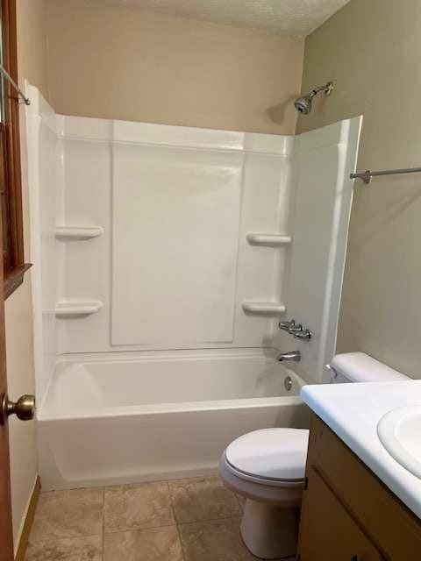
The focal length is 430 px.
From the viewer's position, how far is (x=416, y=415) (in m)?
1.04

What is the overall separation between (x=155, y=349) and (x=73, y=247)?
801 millimetres

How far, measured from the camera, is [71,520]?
70.6 inches

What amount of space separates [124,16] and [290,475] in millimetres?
2398

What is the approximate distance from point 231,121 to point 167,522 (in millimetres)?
2155

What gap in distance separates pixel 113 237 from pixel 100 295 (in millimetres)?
363

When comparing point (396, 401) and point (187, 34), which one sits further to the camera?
point (187, 34)

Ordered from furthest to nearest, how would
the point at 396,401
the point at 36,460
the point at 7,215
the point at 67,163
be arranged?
the point at 67,163, the point at 36,460, the point at 7,215, the point at 396,401

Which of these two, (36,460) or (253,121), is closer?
(36,460)

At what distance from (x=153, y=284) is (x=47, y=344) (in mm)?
735

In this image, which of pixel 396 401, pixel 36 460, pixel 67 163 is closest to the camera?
pixel 396 401

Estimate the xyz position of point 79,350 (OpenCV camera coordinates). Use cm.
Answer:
(-79, 42, 256)

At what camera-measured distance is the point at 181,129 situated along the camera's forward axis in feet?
8.14

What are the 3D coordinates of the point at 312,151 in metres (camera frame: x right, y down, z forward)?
(0.58, -0.74, 2.43)

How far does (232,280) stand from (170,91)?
119 cm

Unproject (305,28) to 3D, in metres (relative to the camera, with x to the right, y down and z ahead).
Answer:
(0.54, -1.43, 2.42)

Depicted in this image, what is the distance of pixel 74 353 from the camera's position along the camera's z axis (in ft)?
8.38

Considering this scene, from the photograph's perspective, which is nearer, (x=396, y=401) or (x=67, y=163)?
(x=396, y=401)

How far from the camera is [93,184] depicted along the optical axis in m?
2.43

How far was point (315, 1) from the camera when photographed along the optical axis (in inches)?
82.0

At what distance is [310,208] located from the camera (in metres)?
2.47

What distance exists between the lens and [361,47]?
201 cm

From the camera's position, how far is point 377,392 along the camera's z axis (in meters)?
1.16
